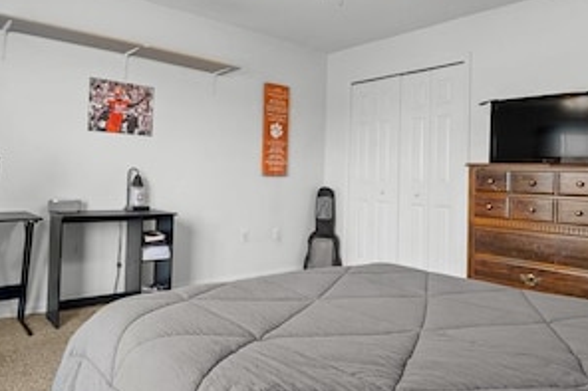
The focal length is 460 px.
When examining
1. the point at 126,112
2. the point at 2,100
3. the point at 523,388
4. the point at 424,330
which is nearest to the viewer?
the point at 523,388

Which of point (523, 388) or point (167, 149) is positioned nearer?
point (523, 388)

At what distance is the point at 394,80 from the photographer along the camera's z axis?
482 centimetres

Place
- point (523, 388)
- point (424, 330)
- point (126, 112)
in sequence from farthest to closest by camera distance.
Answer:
1. point (126, 112)
2. point (424, 330)
3. point (523, 388)

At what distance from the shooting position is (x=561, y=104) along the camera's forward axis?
3.62 m

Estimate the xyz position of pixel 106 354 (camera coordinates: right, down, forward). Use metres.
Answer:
(-0.52, 0.43, 1.23)

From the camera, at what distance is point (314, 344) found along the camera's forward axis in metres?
1.19

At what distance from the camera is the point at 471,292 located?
1.80 meters

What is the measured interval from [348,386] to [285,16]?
385 centimetres

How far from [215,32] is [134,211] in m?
1.92

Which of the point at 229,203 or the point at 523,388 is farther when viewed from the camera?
the point at 229,203

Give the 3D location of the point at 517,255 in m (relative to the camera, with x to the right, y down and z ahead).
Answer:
(1.57, 0.41, 3.50)

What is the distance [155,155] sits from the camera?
13.1 feet

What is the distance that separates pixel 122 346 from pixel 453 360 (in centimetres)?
83

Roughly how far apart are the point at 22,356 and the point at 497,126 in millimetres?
3790

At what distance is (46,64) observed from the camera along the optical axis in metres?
3.32

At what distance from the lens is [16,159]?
3.21m

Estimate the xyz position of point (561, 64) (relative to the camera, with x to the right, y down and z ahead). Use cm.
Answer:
(205, -104, 376)

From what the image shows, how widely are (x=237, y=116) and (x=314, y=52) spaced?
1.37 meters

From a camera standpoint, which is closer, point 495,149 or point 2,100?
point 2,100

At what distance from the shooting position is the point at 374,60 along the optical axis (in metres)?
4.97

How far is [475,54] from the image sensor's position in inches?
166

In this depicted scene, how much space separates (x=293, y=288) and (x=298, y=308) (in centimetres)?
22
